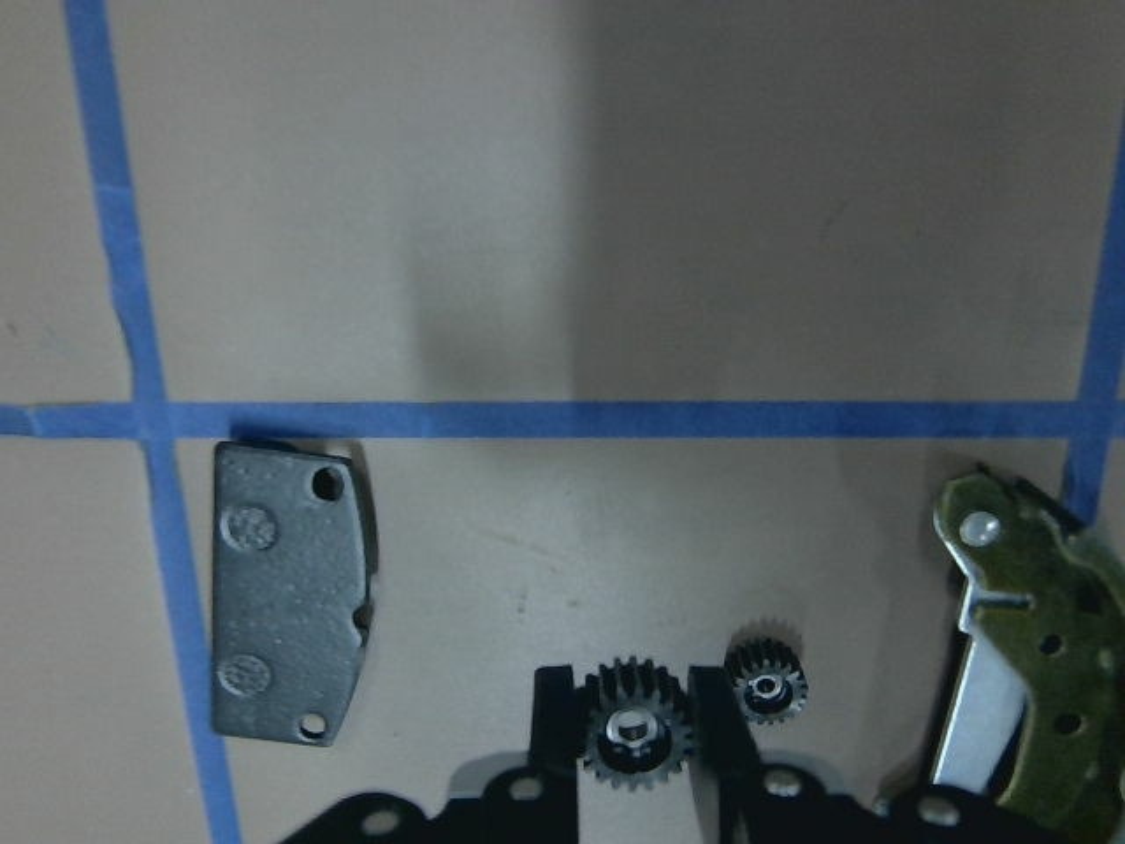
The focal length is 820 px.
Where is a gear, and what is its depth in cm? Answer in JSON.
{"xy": [638, 728], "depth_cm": 14.1}
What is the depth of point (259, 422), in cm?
21.0
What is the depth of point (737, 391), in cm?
20.6
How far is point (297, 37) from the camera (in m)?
0.18
